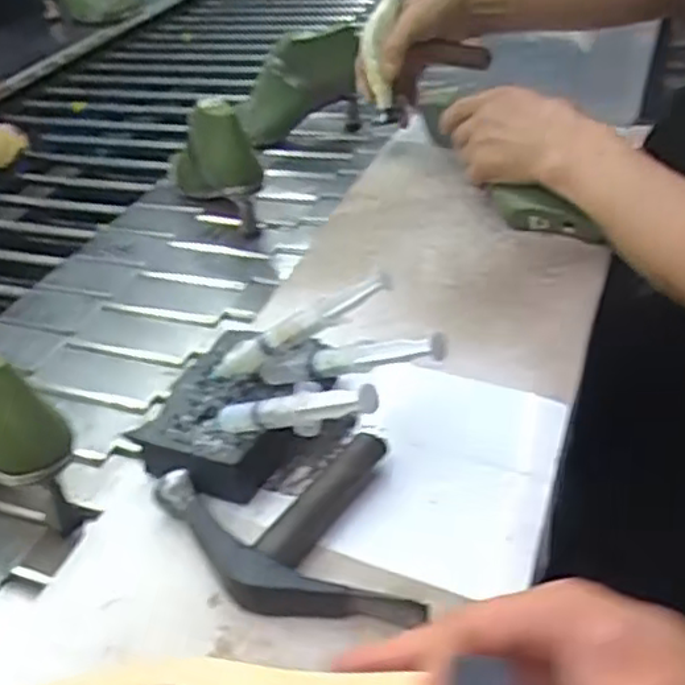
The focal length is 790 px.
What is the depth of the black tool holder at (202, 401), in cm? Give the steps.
Edges: (252, 333), (140, 449)
Physical span: about 10.4 cm
Span in pixels = sqrt((252 - 140)^2 + (449 - 333)^2) = 161 px
Distance from the camera = focal length * physical span / span in pixels = 790 * 10.4 / 161 = 51.0 cm
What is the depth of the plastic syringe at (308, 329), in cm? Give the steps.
Edges: (215, 376), (385, 275)
Physical span: about 12.3 cm
Span in pixels = sqrt((385 - 215)^2 + (376 - 275)^2) = 198 px
Distance from the camera = focal length * physical span / span in pixels = 790 * 12.3 / 198 = 49.1 cm
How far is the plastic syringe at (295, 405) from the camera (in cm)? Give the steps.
Edges: (214, 427), (378, 393)
Physical span: about 9.2 cm
Span in pixels = sqrt((378 - 214)^2 + (427 - 393)^2) = 167 px
Distance from the camera = focal length * physical span / span in pixels = 790 * 9.2 / 167 = 43.5 cm
